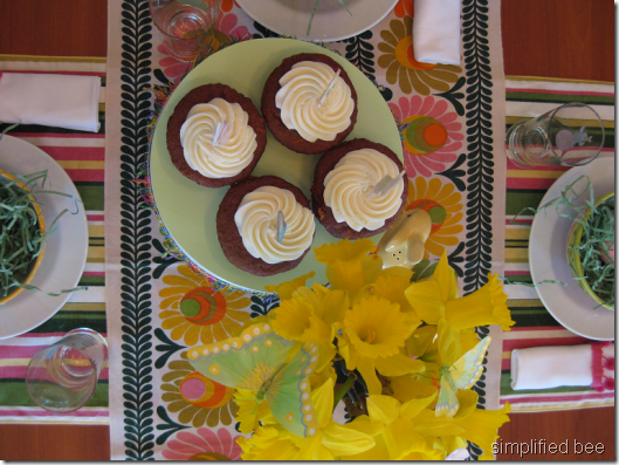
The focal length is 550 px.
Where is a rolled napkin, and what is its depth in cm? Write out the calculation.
Location: (563, 367)
Opposite edges: (511, 369), (613, 364)
Apparent span = sqrt((613 - 511)^2 + (369 - 364)^2) = 102 px
Physical span: about 13.6 cm
Distance from the camera = focal length * physical span / apparent span = 550 * 13.6 / 102 = 73.3 cm
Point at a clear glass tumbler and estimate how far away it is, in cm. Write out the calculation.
Location: (557, 137)
Opposite edges: (506, 148), (603, 128)
Apparent span = sqrt((603 - 506)^2 + (148 - 128)^2) = 99 px
Physical span: about 12.6 cm
Distance from the camera = focal length * physical span / apparent span = 550 * 12.6 / 99 = 70.0 cm
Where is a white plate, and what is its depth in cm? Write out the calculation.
Location: (557, 259)
Opposite edges: (569, 170), (569, 329)
Apparent span = 329 - 170 = 159 px
Physical span: about 20.8 cm
Distance from the camera = focal length * physical span / apparent span = 550 * 20.8 / 159 = 71.9 cm
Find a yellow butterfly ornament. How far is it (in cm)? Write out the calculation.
Location: (265, 373)
Opposite edges: (194, 347), (317, 422)
Apparent span = sqrt((317 - 194)^2 + (422 - 347)^2) = 144 px
Physical span: about 11.5 cm
Distance from the camera = focal length * physical span / apparent span = 550 * 11.5 / 144 = 43.9 cm
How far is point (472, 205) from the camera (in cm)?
73.3
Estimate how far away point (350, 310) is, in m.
0.419
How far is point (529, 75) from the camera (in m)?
0.746
